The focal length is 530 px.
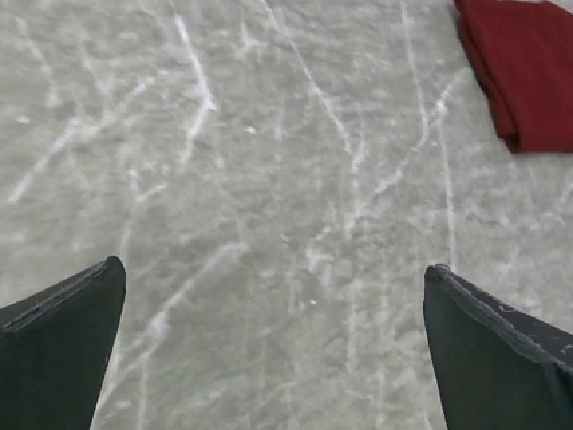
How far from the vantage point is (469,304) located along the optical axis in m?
0.11

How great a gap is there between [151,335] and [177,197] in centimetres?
10.7

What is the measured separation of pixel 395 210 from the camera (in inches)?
19.07

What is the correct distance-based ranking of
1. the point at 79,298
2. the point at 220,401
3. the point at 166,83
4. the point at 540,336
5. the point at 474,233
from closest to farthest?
1. the point at 540,336
2. the point at 79,298
3. the point at 220,401
4. the point at 166,83
5. the point at 474,233

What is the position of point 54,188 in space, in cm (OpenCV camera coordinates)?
(-16.4, -1.9, 37.1)

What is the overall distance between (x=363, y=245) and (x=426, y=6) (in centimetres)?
34.8

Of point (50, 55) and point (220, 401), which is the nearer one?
point (220, 401)

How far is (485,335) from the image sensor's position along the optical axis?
0.330ft

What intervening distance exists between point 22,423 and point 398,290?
0.38 meters

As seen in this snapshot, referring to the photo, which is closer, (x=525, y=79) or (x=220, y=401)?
(x=220, y=401)

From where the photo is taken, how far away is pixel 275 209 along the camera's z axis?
1.425 feet

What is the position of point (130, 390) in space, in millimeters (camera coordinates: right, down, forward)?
(-101, 113, 339)

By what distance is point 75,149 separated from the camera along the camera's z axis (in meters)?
0.39

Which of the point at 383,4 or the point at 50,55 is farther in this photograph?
the point at 383,4

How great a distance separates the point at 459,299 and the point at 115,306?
90 mm

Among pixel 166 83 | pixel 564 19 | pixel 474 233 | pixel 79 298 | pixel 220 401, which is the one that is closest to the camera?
pixel 79 298

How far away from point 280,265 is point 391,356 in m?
0.12

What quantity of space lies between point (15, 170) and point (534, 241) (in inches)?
19.10

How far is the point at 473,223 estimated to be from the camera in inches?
20.36

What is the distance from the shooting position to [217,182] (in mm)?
423

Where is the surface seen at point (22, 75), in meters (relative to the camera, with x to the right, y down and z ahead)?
(-0.200, -0.105, 0.395)

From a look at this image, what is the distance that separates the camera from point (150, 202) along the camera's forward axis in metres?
0.40

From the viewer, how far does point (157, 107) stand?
0.43 metres
